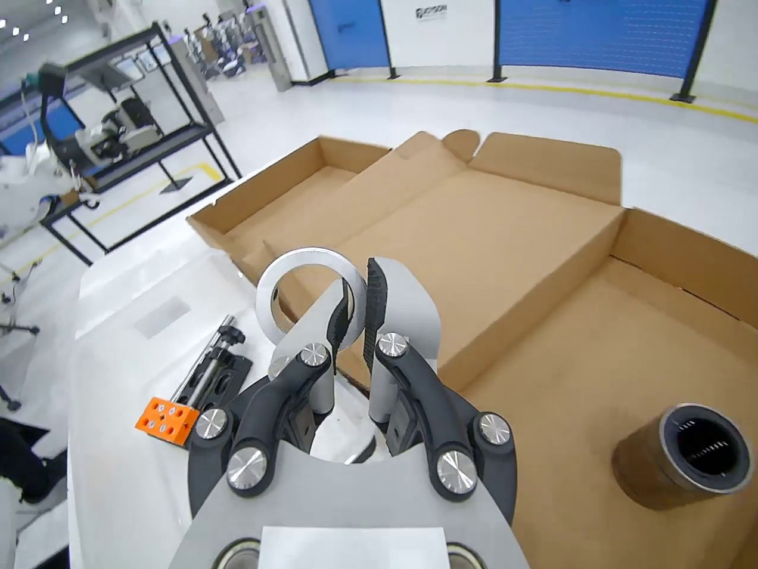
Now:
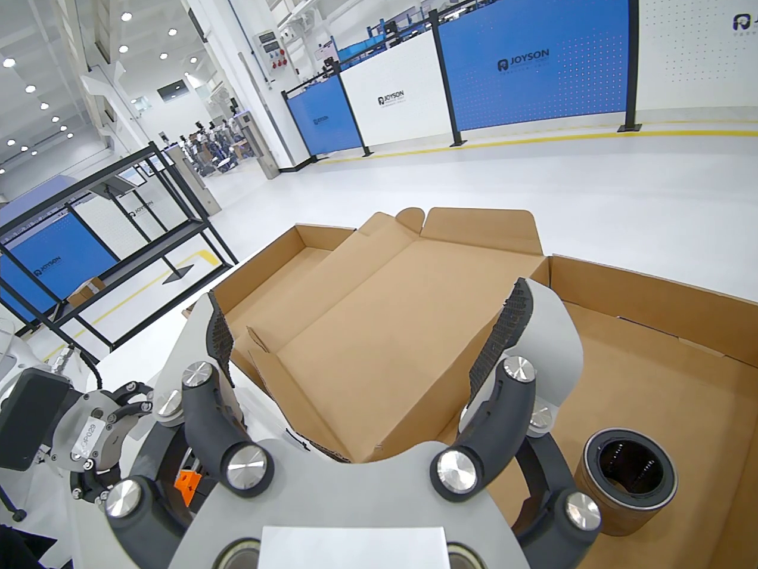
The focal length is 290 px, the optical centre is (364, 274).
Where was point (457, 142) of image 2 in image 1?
[496, 78]
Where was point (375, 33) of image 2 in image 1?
out of view
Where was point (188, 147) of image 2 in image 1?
[191, 43]
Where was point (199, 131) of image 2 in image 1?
[205, 25]
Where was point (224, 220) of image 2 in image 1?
[228, 132]
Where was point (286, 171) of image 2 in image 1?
[300, 84]
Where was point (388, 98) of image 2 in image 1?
[427, 11]
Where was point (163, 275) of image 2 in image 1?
[160, 185]
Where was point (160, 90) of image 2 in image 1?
out of view
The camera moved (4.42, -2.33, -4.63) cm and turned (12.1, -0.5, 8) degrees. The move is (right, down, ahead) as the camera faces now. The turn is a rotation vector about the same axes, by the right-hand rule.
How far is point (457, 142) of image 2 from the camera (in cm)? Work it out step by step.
Same point in image 1: (496, 78)
Lens distortion: too large to triangulate
Depth by eye ≈ 281.9 cm
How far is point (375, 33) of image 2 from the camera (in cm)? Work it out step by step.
Same point in image 1: out of view, so can't triangulate
Depth by eye ≈ 424.6 cm
